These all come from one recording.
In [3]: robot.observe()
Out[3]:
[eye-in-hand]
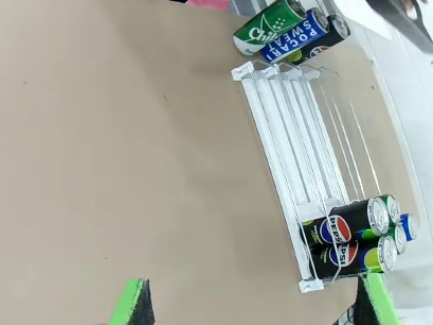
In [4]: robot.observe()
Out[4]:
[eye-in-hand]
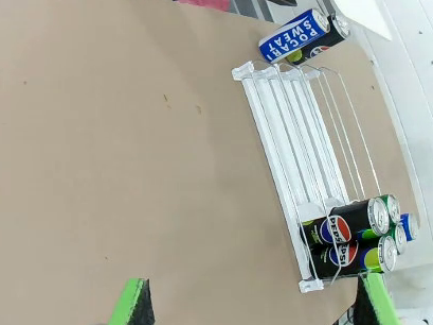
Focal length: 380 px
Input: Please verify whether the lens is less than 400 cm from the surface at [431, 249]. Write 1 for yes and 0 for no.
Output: 1
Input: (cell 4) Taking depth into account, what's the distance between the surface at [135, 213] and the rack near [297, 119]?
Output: about 39.5 cm
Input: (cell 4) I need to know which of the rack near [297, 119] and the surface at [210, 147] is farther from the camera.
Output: the rack near [297, 119]
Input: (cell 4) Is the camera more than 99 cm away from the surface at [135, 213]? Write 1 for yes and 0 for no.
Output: 0
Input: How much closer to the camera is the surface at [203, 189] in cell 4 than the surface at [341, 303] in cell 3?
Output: 15.8 cm
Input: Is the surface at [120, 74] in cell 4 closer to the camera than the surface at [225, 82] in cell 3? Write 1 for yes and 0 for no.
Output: 1
